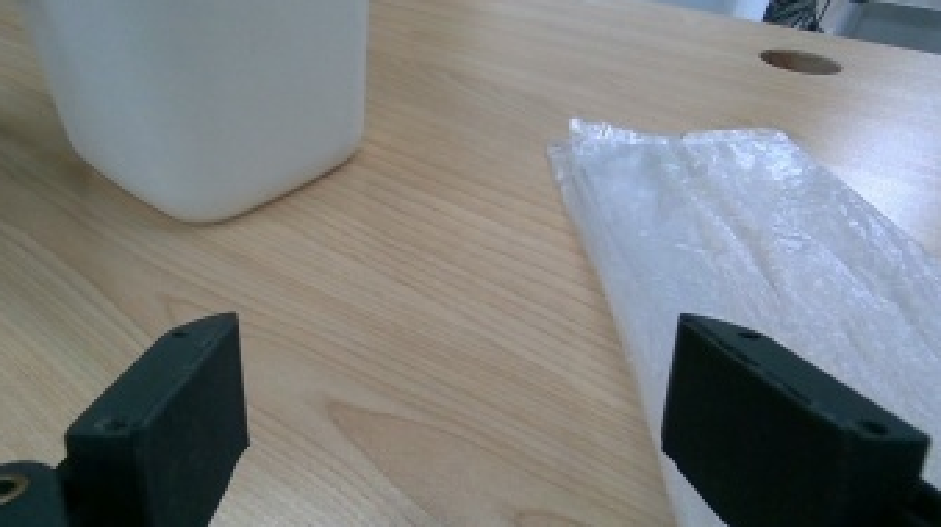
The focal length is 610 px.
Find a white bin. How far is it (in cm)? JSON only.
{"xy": [209, 73], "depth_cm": 18.5}
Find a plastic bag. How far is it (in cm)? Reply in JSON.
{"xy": [728, 231], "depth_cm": 23.0}
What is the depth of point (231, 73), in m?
0.189
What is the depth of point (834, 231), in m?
0.232
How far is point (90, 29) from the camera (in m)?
0.190
